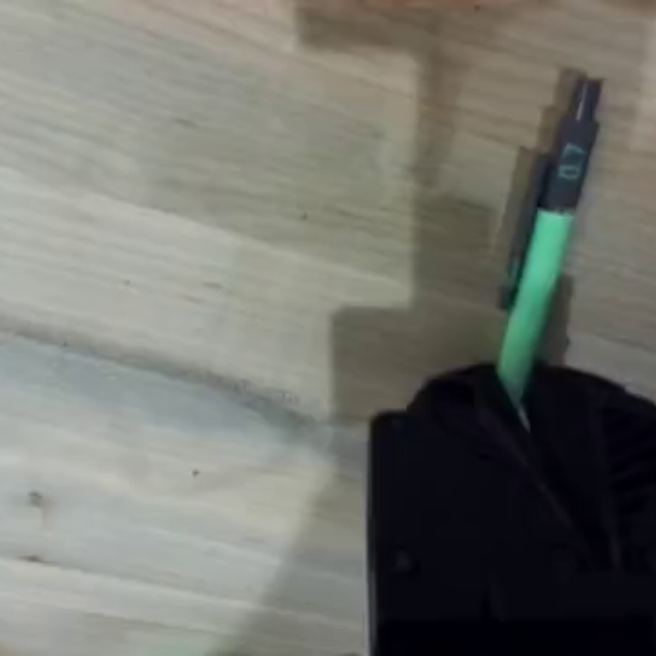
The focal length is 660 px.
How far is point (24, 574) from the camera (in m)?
0.24
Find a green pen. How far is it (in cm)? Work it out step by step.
Position in the image: (558, 179)
Edges: (518, 232), (568, 245)
Span in pixels = √((568 - 518)² + (245 - 232)²) = 52 px
True span ≈ 1.5 cm
Distance from the camera = focal length · true span / span in pixels = 660 · 1.5 / 52 = 19.0 cm
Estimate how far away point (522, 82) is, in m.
0.17
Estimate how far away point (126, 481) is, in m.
0.22
